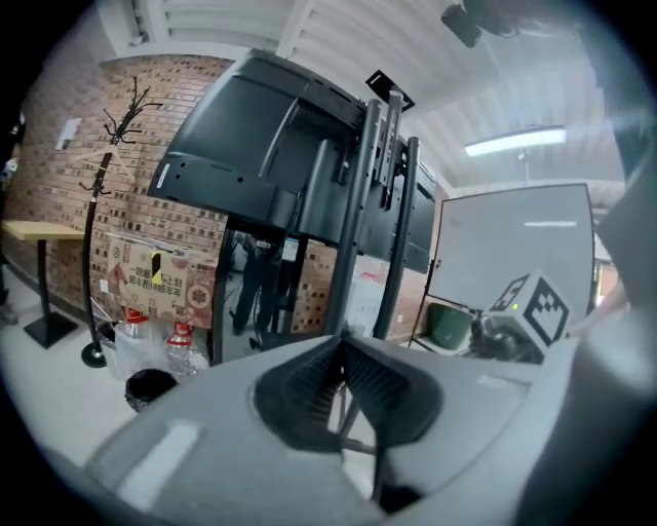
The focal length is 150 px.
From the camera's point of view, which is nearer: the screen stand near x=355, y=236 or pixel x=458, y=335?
the screen stand near x=355, y=236
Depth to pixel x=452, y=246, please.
105.6cm
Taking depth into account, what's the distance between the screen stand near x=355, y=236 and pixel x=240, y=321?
62.3cm
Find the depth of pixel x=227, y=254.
56.3cm
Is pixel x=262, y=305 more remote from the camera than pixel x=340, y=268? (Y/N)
Y
